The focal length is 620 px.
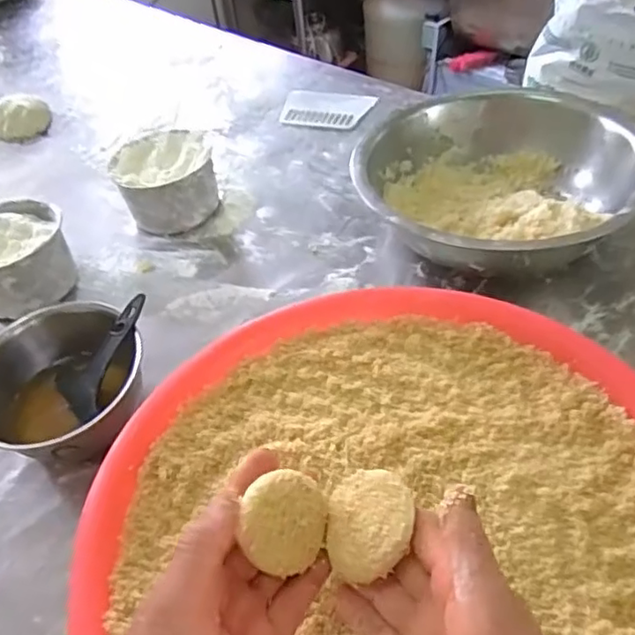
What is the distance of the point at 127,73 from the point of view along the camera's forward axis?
1.264 m

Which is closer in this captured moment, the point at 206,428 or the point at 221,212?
the point at 206,428

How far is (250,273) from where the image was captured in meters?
0.814

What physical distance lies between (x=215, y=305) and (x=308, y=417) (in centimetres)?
31.7

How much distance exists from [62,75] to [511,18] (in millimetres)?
1423

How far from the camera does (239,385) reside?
0.542 m

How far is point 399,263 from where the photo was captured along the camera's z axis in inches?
31.69

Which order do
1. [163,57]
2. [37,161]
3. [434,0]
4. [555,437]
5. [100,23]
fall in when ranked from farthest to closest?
[434,0] → [100,23] → [163,57] → [37,161] → [555,437]

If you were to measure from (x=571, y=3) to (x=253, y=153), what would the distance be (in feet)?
3.903

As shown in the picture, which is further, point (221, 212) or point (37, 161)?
point (37, 161)

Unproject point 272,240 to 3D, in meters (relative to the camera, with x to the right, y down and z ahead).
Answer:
(-0.063, -0.107, 0.860)

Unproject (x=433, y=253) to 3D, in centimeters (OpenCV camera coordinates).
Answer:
(14.0, -7.7, 74.7)

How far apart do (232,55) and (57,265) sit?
69.5 cm

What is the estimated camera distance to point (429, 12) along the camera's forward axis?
88.55 inches

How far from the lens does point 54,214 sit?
824mm

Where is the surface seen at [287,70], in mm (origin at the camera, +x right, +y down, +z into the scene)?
(-59, -476, 1191)

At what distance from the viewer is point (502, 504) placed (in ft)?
1.445

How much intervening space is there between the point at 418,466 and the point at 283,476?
0.141 meters

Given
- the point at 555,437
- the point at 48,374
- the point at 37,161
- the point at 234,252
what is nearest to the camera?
the point at 555,437

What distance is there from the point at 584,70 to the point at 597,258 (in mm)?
1202

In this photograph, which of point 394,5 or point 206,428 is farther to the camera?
point 394,5

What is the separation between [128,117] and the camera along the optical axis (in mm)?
1143

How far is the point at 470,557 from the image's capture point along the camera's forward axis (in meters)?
0.287
